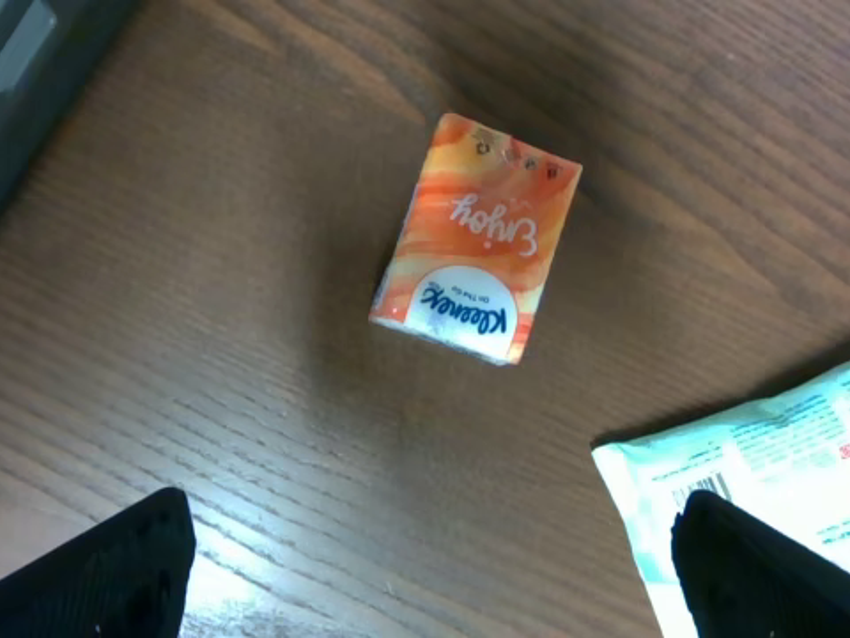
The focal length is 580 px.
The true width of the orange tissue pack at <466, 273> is 5.0 centimeters.
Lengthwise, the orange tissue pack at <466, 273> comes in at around 7.4 centimeters.
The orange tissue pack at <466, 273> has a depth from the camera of 19.1 centimeters.
